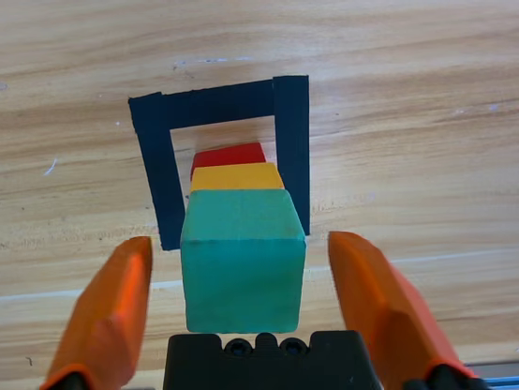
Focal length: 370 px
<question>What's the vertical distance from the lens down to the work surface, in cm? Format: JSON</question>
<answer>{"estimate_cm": 22.0}</answer>
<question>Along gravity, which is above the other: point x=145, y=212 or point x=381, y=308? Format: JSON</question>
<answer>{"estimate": "point x=381, y=308"}</answer>
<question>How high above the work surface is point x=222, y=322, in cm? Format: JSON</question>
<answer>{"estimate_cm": 12.2}</answer>
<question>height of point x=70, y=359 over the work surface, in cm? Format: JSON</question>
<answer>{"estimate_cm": 16.1}</answer>
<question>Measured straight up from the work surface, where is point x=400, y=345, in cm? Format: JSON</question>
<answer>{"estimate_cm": 14.9}</answer>
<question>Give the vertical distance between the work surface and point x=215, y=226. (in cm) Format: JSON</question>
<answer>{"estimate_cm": 11.2}</answer>
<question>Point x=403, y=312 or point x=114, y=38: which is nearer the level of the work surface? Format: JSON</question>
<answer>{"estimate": "point x=114, y=38"}</answer>
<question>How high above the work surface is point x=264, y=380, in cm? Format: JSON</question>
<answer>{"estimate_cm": 17.3}</answer>
